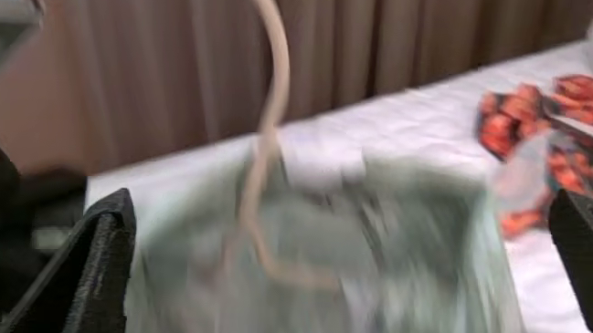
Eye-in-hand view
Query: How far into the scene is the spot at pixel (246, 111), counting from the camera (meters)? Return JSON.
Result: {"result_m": 1.8}
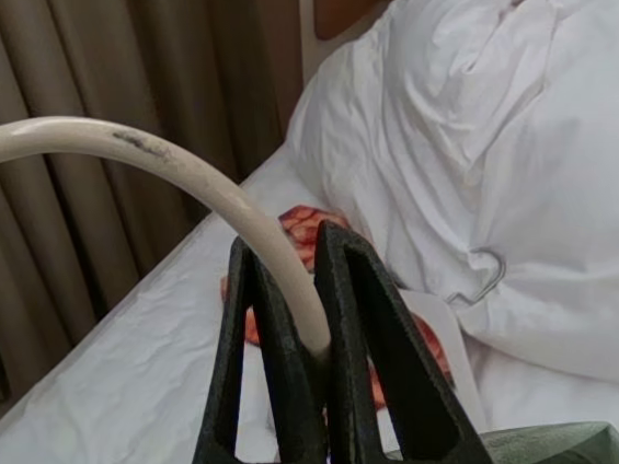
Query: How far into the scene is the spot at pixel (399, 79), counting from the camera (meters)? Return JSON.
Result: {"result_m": 1.1}
